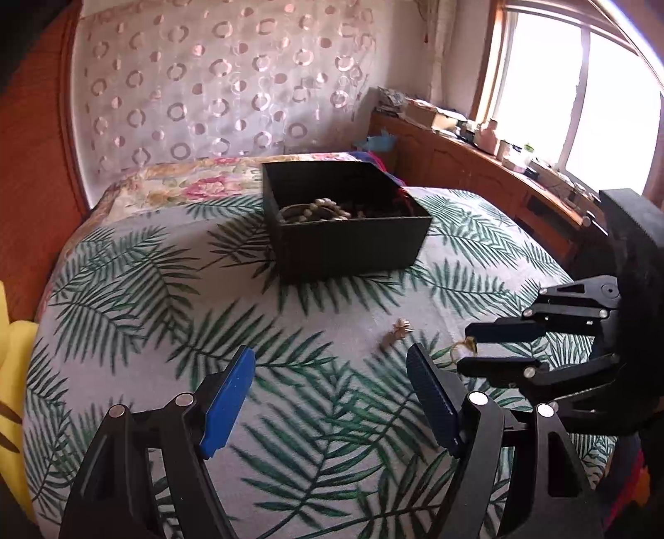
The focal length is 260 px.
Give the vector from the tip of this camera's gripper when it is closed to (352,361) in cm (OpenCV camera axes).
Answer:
(1.4, 1.7, 2.9)

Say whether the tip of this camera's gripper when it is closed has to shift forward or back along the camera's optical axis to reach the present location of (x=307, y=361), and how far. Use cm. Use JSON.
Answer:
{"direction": "forward", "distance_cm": 2.6}

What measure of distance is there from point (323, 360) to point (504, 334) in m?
0.126

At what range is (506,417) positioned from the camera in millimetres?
62

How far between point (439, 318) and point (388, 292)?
4.8 cm

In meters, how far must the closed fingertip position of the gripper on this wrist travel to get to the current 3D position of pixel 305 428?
0.049

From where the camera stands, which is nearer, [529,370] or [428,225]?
[529,370]

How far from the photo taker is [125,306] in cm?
15.9

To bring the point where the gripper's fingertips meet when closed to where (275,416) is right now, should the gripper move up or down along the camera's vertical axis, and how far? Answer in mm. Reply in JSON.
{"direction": "down", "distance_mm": 41}

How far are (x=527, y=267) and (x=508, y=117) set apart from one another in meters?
1.873

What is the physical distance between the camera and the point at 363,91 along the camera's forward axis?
1.690 metres

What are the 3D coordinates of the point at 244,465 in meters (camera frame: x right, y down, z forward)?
(-0.046, 0.097, 0.103)

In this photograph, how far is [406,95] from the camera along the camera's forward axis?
163.9cm

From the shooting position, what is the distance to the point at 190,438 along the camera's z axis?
54 mm

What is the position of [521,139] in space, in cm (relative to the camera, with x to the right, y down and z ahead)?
(122.6, -92.3, 111.0)

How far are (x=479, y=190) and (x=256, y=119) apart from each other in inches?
64.22

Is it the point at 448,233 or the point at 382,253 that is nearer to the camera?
the point at 382,253

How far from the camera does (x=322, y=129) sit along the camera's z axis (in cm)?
182.2

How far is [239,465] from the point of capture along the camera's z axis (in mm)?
103

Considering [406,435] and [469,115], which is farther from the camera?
[469,115]

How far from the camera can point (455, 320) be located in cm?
19.5

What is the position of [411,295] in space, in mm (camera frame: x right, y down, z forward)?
(68, 11, 209)

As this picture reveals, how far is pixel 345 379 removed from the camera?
15.0 cm

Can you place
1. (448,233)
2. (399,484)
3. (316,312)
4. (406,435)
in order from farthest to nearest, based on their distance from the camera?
(448,233) > (316,312) > (406,435) > (399,484)

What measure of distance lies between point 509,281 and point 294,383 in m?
0.259

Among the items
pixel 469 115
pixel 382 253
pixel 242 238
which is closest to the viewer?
pixel 382 253

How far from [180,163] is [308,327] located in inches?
52.33
